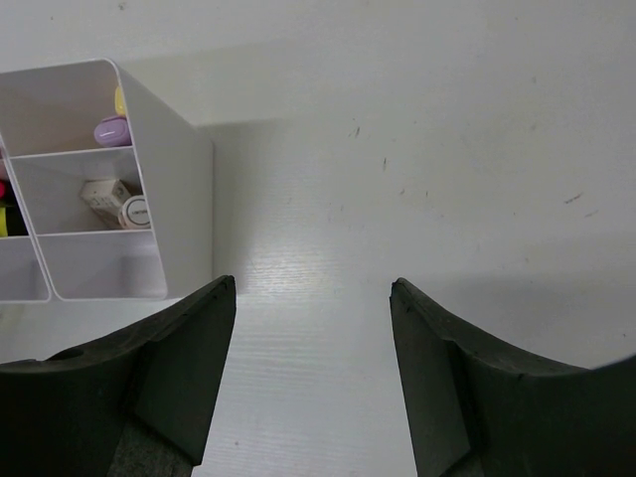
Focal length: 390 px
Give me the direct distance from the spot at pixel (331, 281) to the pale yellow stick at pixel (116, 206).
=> Best guess: 18.6 cm.
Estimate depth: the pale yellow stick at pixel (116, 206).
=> Its depth is about 31.5 cm.
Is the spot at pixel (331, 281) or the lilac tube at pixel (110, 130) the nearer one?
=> The closer one is the lilac tube at pixel (110, 130).
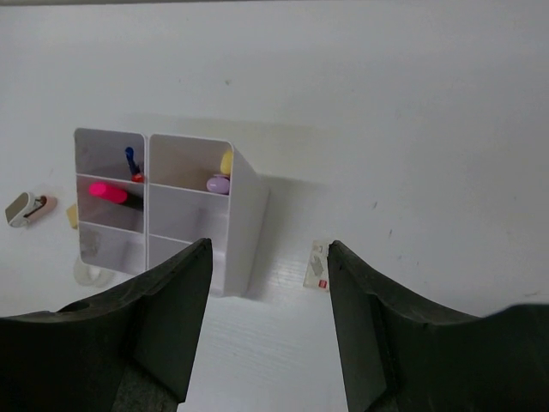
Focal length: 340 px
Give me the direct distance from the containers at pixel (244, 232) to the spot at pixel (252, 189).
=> Best guess: 4.8 cm.
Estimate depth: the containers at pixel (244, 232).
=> Its depth is about 36.8 cm.
